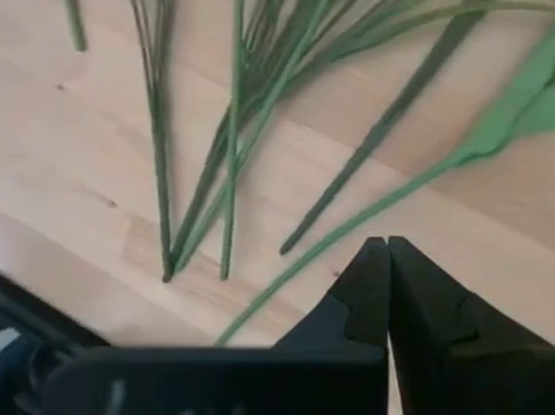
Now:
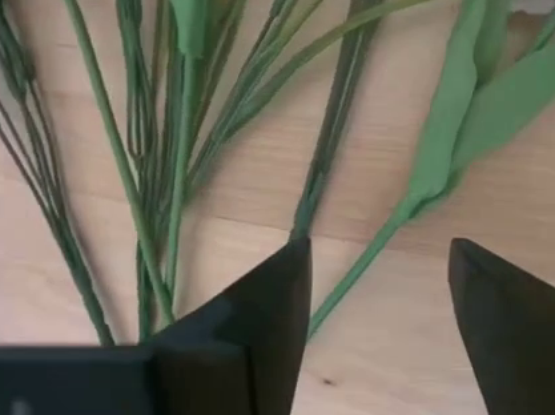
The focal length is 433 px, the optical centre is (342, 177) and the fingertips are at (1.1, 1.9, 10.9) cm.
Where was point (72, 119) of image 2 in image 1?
out of view
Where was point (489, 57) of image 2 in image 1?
out of view
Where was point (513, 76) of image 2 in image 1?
out of view
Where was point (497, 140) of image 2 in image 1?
[540, 127]
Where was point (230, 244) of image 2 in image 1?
[298, 145]
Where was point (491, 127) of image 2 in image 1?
[540, 116]
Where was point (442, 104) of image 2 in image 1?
[513, 88]
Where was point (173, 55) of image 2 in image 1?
out of view
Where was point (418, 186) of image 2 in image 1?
[471, 143]
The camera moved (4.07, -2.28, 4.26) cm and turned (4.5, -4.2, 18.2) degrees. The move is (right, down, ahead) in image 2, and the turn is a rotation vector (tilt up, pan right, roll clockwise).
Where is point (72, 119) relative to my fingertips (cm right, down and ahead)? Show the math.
In image 1: out of view, so can't triangulate
Depth ≈ 19.3 cm
Right of the camera ≈ -12.2 cm
Down from the camera ≈ -2.6 cm
Offset = (right, down, depth) - fingertips = (-12.2, -2.6, 19.3) - (1.1, 1.9, 10.9) = (-13.3, -4.5, 8.4) cm
Is that point where the fingertips would close? no
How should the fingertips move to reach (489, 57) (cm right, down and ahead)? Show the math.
In image 1: out of view, so can't triangulate
Depth ≈ 13.5 cm
Right of the camera = (x - centre x) * depth / focal length = (489 - 342) * 13.5 / 433 = 4.6 cm
Down from the camera = (y - centre y) * depth / focal length = (57 - 177) * 13.5 / 433 = -3.7 cm
Offset = (right, down, depth) - fingertips = (4.6, -3.7, 13.5) - (1.1, 1.9, 10.9) = (3.5, -5.6, 2.6) cm
Is that point where the fingertips would close? no
